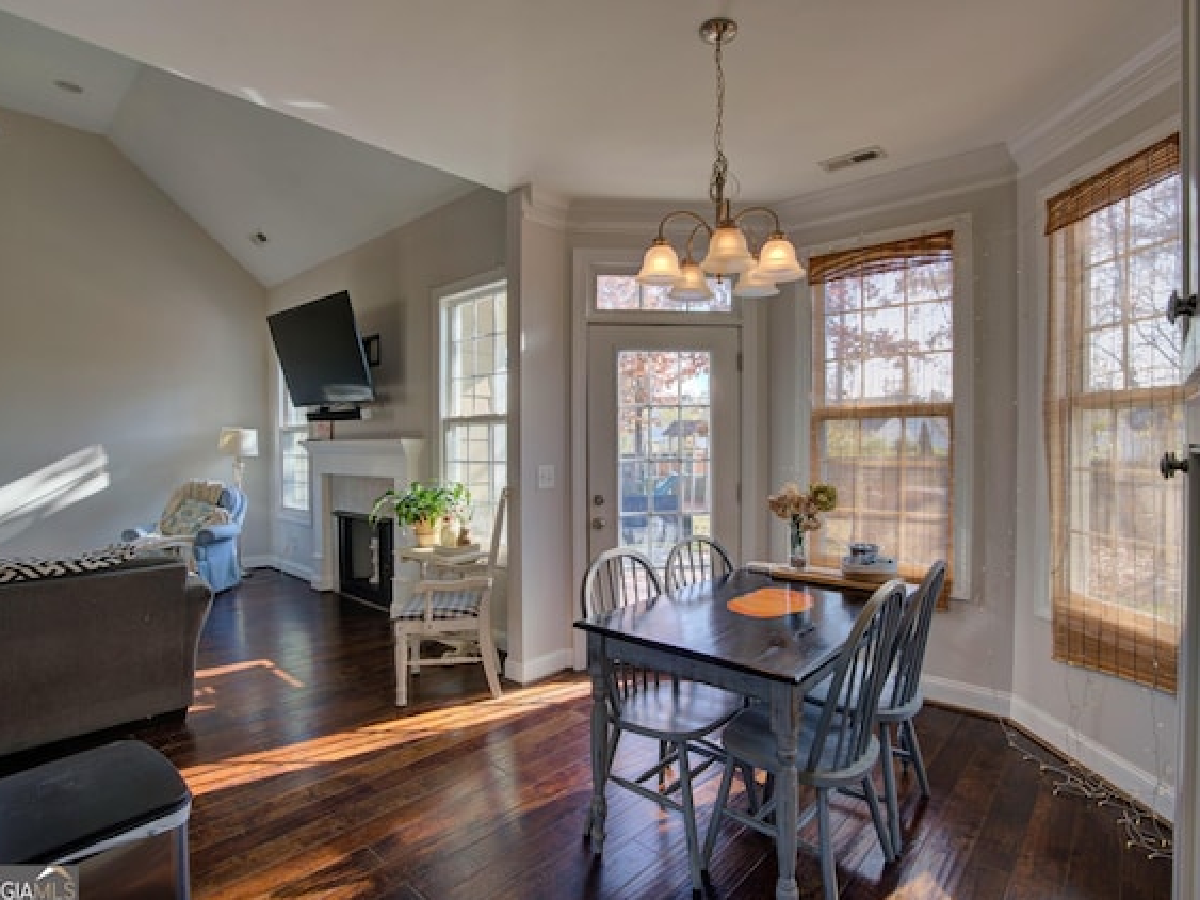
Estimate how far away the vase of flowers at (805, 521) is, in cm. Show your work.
Opposite edges: (796, 486), (796, 567)
Physical size ≈ 33.4 cm
Size in pixels = 567 − 486 = 81 px
Focal length ≈ 620 px
Depth = focal length × physical size / size in pixels = 620 × 33.4 / 81 = 255.7 cm
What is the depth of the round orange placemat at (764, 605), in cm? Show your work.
Opposite edges: (727, 603), (812, 603)
Physical size ≈ 31.6 cm
Size in pixels = 812 − 727 = 85 px
Depth = focal length × physical size / size in pixels = 620 × 31.6 / 85 = 230.5 cm
